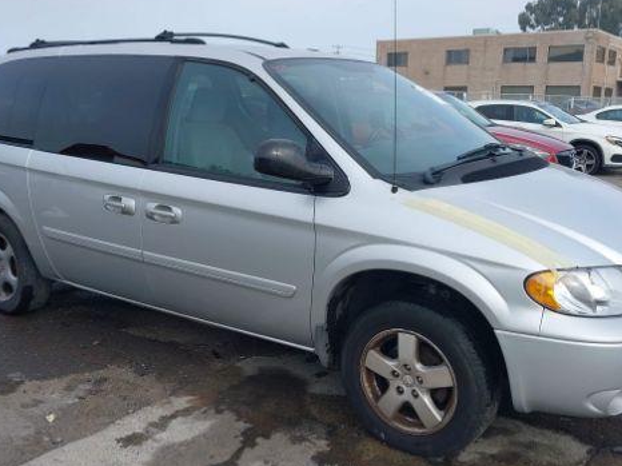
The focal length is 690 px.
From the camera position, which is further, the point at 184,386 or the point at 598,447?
the point at 184,386

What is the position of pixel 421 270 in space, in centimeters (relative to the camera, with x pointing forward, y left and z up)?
(296, -47, -16)

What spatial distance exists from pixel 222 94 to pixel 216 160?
39 centimetres

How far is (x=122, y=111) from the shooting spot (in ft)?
13.5

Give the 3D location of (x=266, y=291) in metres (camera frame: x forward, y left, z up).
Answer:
(3.52, 0.23, -0.30)

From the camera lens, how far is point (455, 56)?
53122 mm

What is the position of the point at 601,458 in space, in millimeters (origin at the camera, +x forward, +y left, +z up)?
(3186, -1348, -1047)

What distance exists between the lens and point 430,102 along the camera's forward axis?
4329mm

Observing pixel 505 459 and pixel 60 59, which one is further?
pixel 60 59

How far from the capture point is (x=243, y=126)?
12.1ft

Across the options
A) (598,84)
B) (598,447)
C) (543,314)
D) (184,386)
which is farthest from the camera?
(598,84)

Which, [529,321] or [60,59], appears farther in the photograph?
[60,59]

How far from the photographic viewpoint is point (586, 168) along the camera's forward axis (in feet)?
48.0

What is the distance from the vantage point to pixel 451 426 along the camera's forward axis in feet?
9.98

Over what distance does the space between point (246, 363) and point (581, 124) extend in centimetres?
1302

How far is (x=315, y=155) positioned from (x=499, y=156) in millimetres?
1141

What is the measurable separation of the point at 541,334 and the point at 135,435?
1.99 metres

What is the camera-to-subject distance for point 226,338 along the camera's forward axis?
464cm

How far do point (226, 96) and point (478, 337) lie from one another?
1866 mm

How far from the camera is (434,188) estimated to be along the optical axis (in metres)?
3.20

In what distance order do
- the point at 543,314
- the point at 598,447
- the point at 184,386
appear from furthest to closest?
1. the point at 184,386
2. the point at 598,447
3. the point at 543,314

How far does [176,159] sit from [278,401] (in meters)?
1.43

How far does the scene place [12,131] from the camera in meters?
4.72
